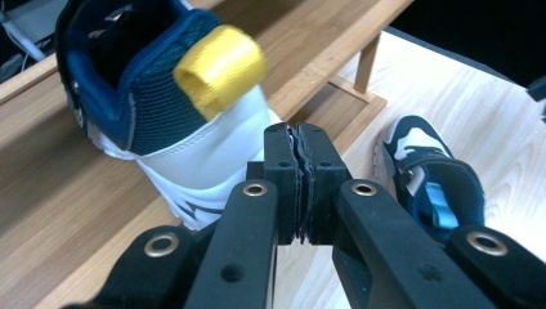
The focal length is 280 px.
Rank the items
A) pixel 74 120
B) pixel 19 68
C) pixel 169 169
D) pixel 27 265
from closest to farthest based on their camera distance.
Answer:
pixel 169 169, pixel 27 265, pixel 74 120, pixel 19 68

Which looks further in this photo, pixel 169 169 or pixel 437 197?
pixel 437 197

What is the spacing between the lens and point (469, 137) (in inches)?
15.52

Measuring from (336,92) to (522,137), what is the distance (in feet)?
0.870

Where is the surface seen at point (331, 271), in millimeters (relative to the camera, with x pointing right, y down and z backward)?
(69, 135, -319)

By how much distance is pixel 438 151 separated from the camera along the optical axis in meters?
0.322

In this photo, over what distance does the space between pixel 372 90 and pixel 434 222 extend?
24.9cm

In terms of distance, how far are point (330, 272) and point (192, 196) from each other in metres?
0.232

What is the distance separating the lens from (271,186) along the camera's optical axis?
0.080 metres

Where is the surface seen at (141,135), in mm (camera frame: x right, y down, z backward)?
(-60, -8, -128)

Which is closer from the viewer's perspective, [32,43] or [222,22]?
[222,22]

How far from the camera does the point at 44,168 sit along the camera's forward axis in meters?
0.202

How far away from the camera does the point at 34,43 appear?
1.214 metres

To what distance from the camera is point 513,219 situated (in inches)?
13.02

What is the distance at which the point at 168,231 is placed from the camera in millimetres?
64

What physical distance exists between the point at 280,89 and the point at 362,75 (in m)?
0.241

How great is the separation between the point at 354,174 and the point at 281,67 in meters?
0.208

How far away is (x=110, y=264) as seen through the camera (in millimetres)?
158

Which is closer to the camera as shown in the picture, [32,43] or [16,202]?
[16,202]

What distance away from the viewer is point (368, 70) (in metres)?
0.398

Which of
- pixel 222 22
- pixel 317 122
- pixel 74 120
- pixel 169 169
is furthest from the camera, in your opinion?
pixel 317 122

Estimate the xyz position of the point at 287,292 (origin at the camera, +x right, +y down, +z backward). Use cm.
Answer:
(1.8, 15.6, -31.2)

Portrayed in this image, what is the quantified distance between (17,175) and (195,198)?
6.03 inches
